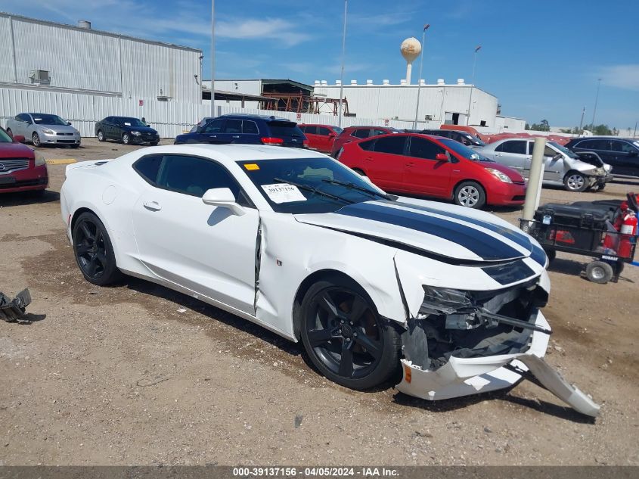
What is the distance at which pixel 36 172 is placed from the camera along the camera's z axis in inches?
367

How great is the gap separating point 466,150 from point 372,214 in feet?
28.0

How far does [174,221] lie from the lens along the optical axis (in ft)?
14.3

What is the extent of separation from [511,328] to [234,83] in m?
59.0

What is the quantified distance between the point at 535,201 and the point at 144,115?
28.9 metres

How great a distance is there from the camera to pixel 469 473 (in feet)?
8.76

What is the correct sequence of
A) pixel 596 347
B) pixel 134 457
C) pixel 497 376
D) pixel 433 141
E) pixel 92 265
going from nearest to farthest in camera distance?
pixel 134 457 < pixel 497 376 < pixel 596 347 < pixel 92 265 < pixel 433 141

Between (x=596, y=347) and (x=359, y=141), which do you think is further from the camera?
(x=359, y=141)

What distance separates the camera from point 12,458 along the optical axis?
267cm

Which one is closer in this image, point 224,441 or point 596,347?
point 224,441

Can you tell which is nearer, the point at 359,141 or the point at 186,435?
the point at 186,435

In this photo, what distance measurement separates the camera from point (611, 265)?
615cm

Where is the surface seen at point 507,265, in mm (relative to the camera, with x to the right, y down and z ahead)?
(1240, 170, 3309)

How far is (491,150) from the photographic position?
635 inches

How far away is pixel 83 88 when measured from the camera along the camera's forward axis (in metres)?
36.5

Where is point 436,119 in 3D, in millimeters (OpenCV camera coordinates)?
(13062, -13315, 55750)

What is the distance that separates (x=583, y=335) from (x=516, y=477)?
2.40 m

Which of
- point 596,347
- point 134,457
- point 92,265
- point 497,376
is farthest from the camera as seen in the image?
point 92,265

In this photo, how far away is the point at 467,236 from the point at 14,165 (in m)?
8.63

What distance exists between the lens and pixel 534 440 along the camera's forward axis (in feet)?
9.75

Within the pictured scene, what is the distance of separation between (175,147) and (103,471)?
3.01 meters

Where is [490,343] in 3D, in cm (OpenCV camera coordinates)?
(110, 67, 323)

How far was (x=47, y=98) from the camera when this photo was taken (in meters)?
27.2
